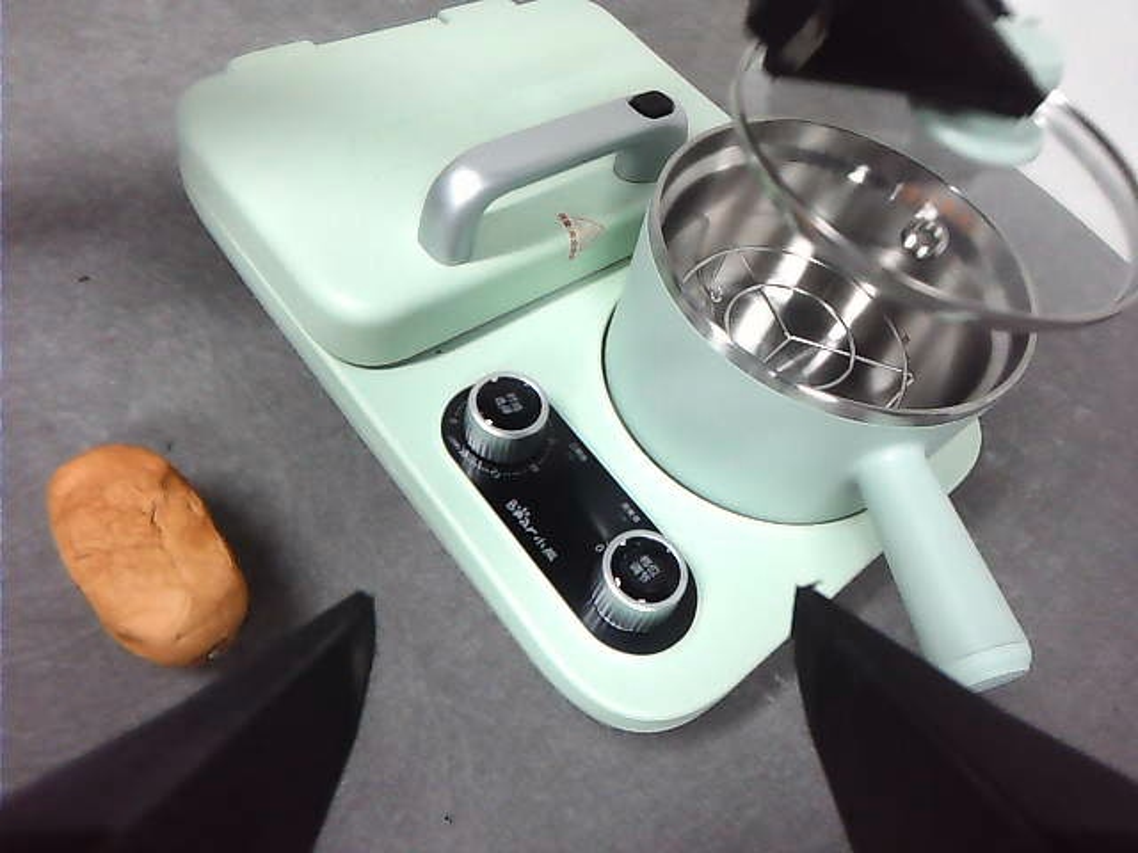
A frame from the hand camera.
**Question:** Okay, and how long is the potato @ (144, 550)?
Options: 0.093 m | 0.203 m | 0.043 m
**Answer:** 0.093 m

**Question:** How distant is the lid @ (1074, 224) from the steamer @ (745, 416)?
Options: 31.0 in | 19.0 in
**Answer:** 19.0 in

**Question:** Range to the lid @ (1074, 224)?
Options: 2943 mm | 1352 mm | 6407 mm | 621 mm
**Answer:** 621 mm

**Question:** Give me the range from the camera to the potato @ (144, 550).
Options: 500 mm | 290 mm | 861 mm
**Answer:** 290 mm

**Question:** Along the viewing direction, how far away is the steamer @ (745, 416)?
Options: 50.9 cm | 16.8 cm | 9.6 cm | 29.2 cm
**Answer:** 29.2 cm

